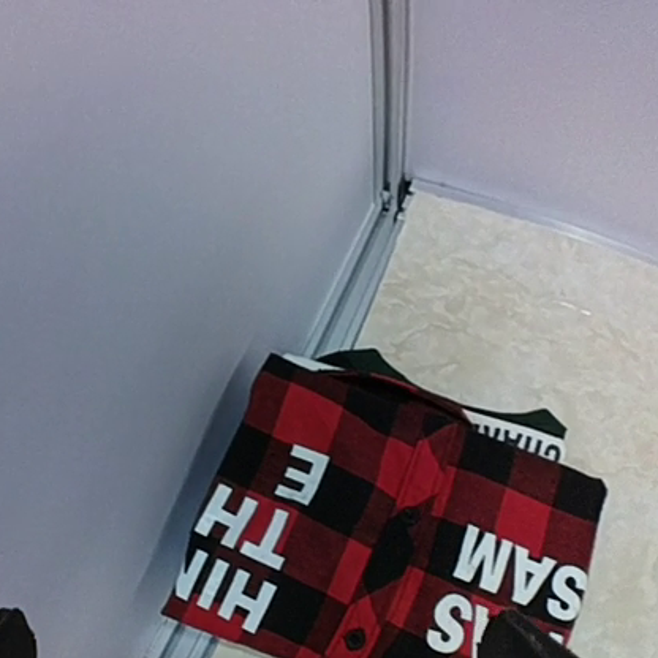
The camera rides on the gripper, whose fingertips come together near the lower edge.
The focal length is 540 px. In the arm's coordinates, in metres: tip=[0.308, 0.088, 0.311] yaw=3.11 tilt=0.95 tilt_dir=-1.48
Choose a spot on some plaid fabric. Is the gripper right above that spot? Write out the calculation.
Plaid fabric: pixel (369, 529)
Where the gripper would land: (320, 644)
Gap right in the image ≈ 0.033 m
Gap up in the image ≈ 0.070 m
Image right, in the arm's axes = (cos(yaw), sin(yaw)) = (cos(3.11), sin(3.11)) = (-1.000, 0.032)
Image up, in the arm's axes = (-sin(yaw), cos(yaw)) = (-0.032, -1.000)
Move = gap right × image right + gap up × image up = 0.033 × (-1.000, 0.032) + 0.070 × (-0.032, -1.000) = (-0.035, -0.069) m
Target = tip + move = (0.308, 0.088) + (-0.035, -0.069) = (0.273, 0.019) m
Distance to move = √((-0.035)² + (-0.069)²) = 0.077 m
Lined up (within 0.02 m)? 0.077 ≥ 0.02, so no
